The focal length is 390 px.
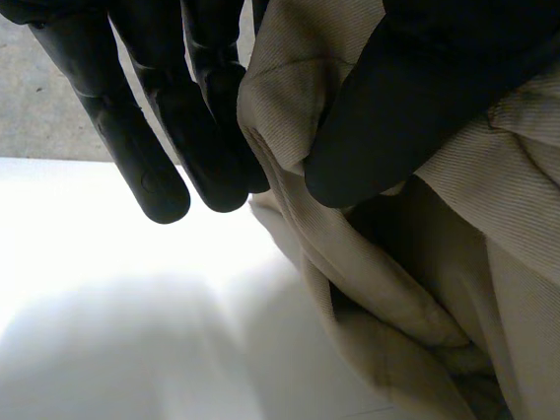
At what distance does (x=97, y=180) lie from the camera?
1.752 feet

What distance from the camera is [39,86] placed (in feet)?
1.766

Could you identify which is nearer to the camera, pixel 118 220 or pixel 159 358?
pixel 159 358

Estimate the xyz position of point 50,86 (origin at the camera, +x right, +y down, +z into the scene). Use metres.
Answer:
(-0.329, -0.178, 0.543)

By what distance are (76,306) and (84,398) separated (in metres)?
0.093

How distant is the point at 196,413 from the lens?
0.858 feet

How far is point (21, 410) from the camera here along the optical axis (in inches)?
9.56

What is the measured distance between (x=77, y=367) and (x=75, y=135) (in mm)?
404

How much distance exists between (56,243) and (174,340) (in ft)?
0.604

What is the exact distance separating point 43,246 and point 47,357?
0.146 m

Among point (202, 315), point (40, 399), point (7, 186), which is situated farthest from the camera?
point (7, 186)

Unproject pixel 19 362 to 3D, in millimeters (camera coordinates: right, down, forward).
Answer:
(-189, 111, 271)

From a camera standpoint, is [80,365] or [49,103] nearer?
[80,365]

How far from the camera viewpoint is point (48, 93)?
1.786 ft

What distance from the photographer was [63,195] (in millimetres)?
482

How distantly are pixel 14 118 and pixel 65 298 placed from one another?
34.9 centimetres

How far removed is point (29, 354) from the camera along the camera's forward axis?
278 mm

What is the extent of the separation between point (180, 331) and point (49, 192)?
28.9 cm

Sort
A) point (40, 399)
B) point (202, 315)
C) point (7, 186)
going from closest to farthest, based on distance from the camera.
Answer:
point (40, 399), point (202, 315), point (7, 186)

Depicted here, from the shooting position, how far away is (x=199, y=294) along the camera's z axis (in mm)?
365

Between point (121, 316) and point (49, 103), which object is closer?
point (121, 316)

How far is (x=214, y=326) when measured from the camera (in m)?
0.332

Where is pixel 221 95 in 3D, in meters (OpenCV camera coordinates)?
(-0.022, -0.044, 0.147)
